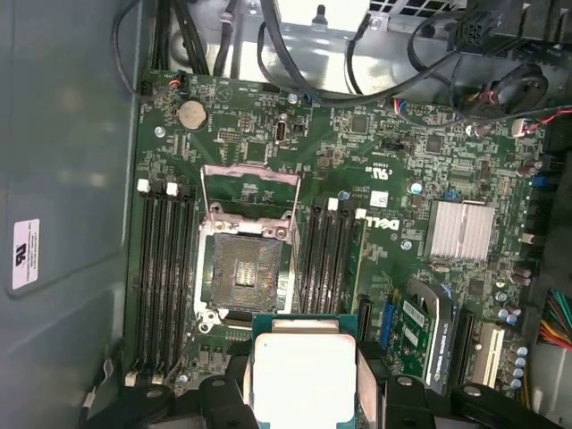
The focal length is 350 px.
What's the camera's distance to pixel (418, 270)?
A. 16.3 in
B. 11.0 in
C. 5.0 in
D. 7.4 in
B
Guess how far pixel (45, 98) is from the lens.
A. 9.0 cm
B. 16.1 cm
B
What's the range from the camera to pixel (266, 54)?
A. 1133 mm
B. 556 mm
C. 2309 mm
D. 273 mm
D
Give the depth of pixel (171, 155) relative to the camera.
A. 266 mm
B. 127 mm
A
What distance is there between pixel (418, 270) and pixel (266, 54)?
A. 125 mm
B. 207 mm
B
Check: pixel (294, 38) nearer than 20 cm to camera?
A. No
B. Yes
A
